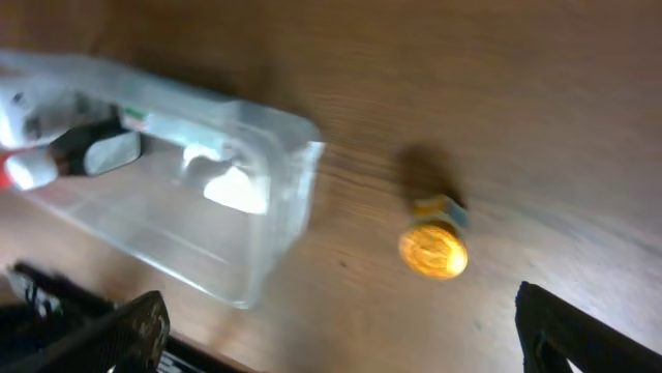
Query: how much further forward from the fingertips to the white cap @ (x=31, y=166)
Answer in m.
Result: 0.186 m
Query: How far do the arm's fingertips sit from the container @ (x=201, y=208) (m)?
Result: 0.312 m
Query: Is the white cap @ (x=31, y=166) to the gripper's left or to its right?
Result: left
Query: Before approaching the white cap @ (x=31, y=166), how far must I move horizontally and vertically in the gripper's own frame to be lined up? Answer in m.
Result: left: 0.250 m / down: 0.030 m
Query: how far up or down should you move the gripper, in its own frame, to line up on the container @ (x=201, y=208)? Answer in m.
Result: down: 0.108 m
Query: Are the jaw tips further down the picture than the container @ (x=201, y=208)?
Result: yes
